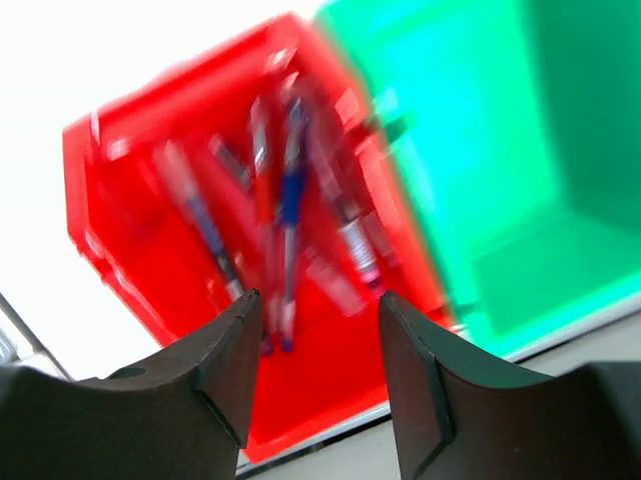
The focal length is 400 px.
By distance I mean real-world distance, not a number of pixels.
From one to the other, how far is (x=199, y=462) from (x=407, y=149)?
12.3 cm

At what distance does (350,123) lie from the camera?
5.76 inches

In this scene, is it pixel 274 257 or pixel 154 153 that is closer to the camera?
pixel 154 153

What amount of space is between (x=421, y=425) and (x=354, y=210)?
6.07 inches

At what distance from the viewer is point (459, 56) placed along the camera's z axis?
0.215 metres

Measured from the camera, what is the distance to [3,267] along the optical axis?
0.222 meters

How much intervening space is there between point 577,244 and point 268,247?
0.580 ft

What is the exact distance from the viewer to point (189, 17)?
0.193 meters

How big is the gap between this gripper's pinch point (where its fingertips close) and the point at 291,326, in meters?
0.102

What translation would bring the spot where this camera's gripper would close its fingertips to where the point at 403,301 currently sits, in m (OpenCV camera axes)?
(0.028, -0.002, -0.015)

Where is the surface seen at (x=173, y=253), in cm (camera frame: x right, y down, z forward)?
(-7.9, 0.4, 20.2)

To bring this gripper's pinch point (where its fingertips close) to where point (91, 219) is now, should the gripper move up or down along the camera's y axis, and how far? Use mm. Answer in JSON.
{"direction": "up", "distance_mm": 31}

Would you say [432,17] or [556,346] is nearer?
[432,17]

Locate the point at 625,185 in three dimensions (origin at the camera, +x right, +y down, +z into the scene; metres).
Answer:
(0.151, -0.030, 0.198)

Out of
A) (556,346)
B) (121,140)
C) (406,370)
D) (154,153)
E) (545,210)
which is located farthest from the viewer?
(556,346)

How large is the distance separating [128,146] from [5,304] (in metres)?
0.141

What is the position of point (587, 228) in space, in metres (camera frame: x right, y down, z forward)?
(0.154, -0.010, 0.231)

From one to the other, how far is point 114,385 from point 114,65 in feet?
0.627

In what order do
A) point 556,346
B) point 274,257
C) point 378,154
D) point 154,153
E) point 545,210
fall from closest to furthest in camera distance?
point 378,154 → point 154,153 → point 274,257 → point 545,210 → point 556,346

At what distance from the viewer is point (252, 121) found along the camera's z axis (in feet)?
0.622

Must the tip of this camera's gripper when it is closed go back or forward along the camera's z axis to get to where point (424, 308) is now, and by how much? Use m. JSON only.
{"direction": "forward", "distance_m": 0.028}

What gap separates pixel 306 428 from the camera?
19.0 centimetres

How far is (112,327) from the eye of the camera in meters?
0.244

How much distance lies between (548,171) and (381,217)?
0.481 ft

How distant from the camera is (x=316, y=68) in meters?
0.153

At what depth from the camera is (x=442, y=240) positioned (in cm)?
16.6
